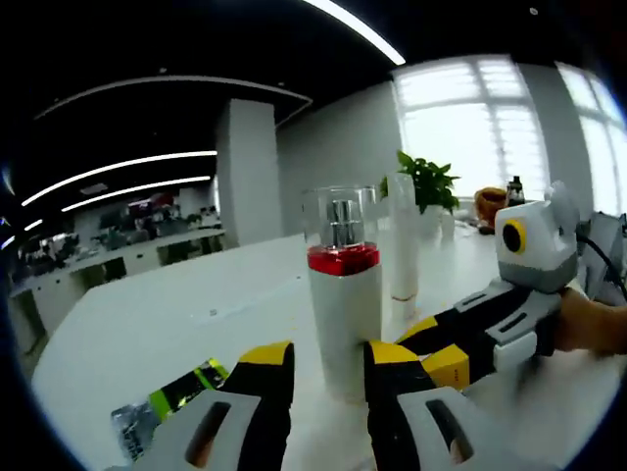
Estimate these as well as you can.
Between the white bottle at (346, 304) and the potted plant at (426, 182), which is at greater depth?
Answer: the potted plant
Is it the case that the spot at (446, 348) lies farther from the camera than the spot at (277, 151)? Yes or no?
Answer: no
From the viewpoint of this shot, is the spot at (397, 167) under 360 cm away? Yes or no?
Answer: yes
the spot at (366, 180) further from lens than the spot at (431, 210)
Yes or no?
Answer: yes
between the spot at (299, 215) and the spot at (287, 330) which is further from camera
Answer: the spot at (299, 215)
